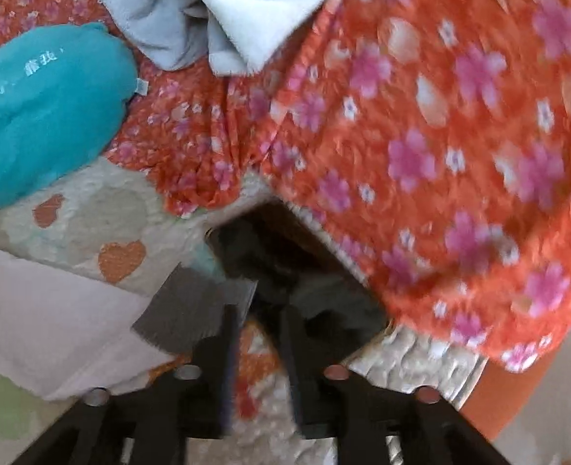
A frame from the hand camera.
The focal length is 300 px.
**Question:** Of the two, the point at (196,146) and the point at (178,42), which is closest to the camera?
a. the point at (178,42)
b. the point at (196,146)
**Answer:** a

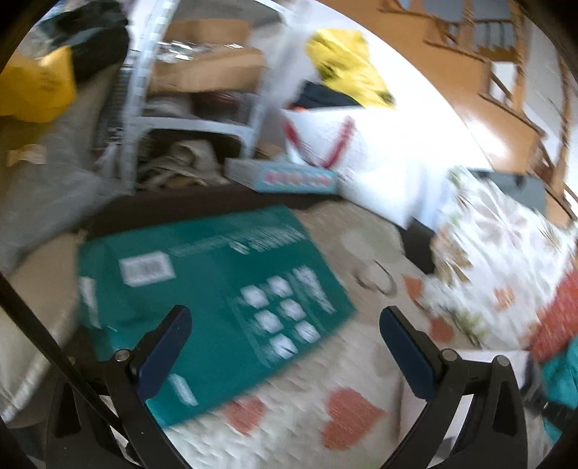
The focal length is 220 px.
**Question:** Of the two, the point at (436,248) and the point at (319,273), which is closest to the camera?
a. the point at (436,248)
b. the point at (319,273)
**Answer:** b

